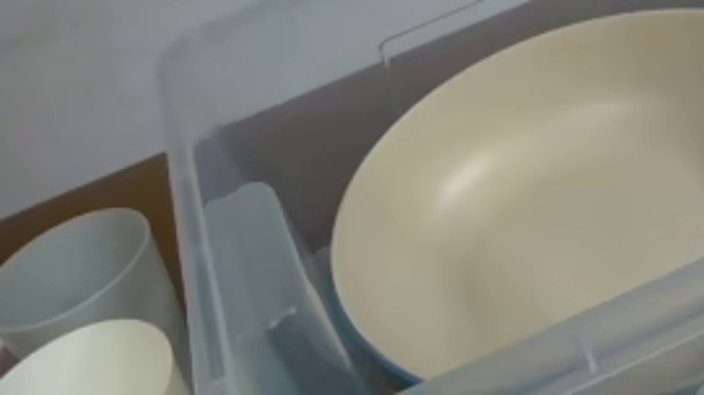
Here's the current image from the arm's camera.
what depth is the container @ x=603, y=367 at Approximately 14.9 centimetres
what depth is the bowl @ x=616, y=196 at Approximately 36.2 centimetres
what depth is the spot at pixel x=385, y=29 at Approximately 39.2 centimetres
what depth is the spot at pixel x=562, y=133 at Approximately 38.5 centimetres
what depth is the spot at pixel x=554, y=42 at Approximately 38.4 centimetres
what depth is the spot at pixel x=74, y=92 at Approximately 60.1 centimetres
